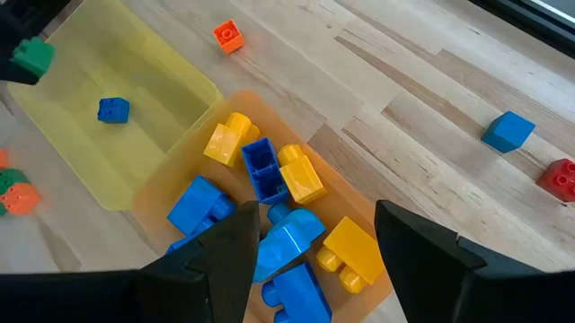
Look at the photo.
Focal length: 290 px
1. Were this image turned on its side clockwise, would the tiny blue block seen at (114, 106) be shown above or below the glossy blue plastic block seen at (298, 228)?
Above.
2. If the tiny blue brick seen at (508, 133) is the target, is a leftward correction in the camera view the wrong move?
Yes.
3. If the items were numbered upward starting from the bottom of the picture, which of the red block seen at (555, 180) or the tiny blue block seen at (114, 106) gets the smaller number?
The red block.
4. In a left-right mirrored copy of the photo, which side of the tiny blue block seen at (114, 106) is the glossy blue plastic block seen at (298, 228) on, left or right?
Left.
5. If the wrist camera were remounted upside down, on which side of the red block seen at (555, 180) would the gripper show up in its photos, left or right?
Right.
